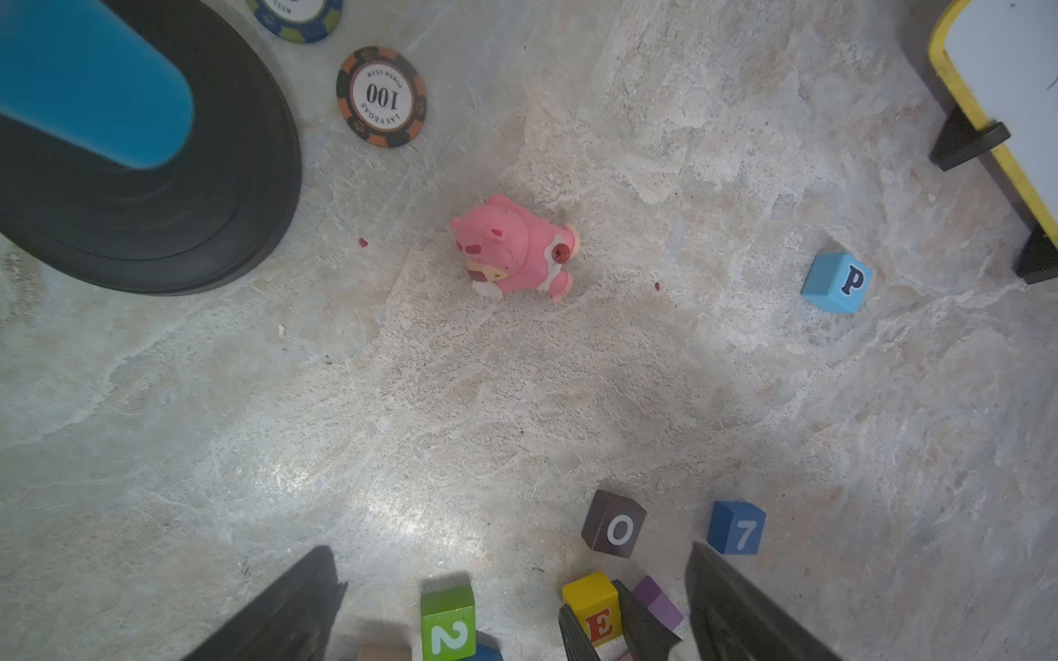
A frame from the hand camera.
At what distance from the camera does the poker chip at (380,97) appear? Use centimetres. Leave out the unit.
16.8
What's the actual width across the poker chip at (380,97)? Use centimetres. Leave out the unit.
3.9
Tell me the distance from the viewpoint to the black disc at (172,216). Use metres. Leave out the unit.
0.143
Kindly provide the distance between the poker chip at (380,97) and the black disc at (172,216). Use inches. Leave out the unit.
3.8
